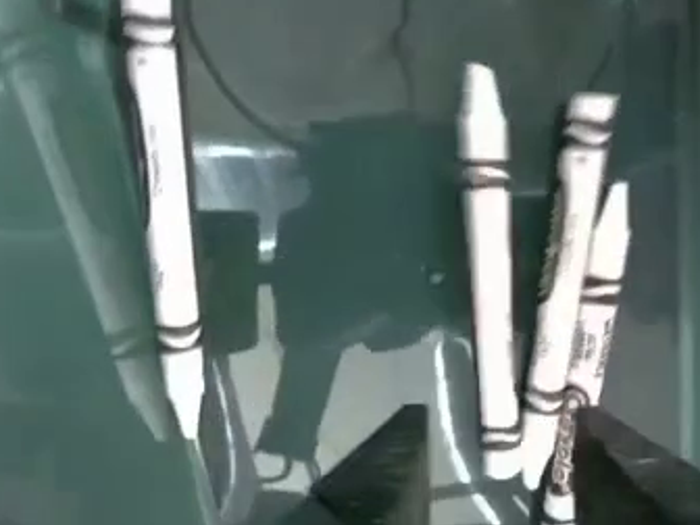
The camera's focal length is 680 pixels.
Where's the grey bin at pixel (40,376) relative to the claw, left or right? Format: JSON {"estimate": "left"}
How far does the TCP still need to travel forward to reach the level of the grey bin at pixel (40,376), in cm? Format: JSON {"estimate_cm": 4.4}
